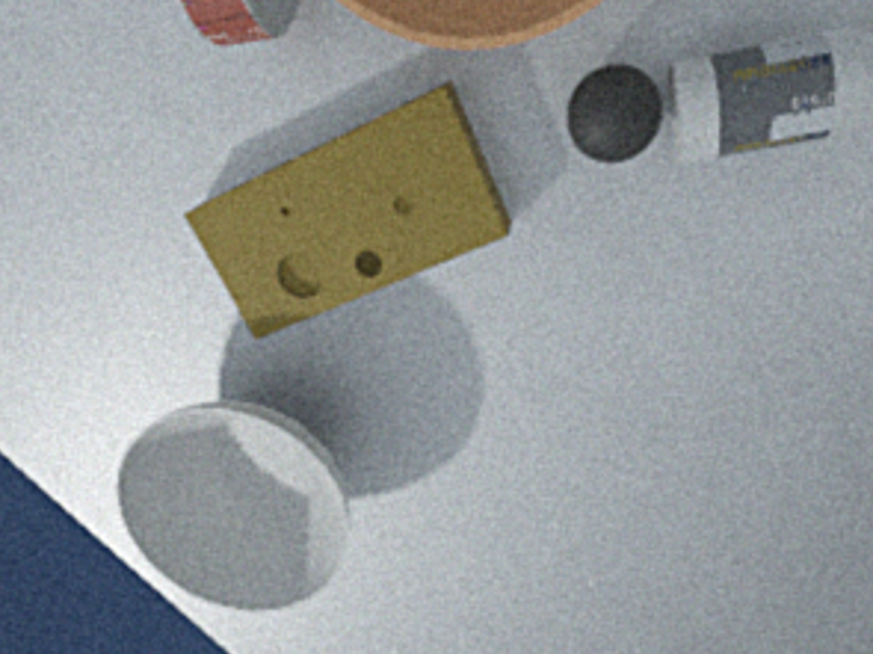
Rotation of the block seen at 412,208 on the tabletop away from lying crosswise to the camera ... 25°
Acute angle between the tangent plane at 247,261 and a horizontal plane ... 0°
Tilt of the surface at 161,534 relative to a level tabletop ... 67°
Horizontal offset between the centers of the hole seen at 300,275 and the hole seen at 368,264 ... 3.7 centimeters
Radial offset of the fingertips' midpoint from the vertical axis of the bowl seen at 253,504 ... 24.6 centimeters
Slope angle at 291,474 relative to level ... 0°
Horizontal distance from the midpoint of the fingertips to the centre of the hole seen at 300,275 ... 13.4 centimeters
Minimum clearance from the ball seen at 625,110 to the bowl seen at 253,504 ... 19.7 centimeters
